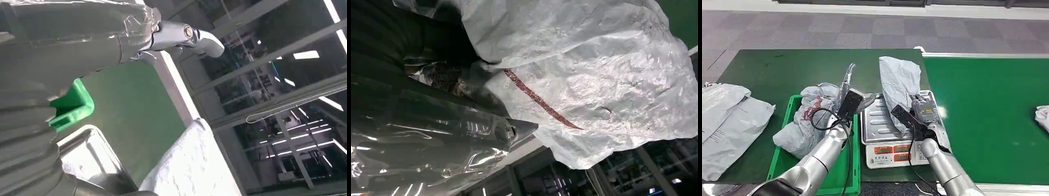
Depth comparison between the point at (x=82, y=174) and the point at (x=54, y=122): which is farther? -> The point at (x=82, y=174)
How far is the point at (x=120, y=178) from where the picture was taken? -> 27.8 centimeters
Quick check: how far is the point at (x=82, y=174) from the point at (x=54, y=122)? -> 8.8 centimeters
